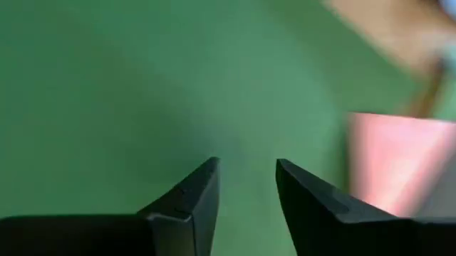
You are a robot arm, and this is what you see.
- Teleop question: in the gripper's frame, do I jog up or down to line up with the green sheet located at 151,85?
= up
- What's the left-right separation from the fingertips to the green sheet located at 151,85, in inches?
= left: 1.8
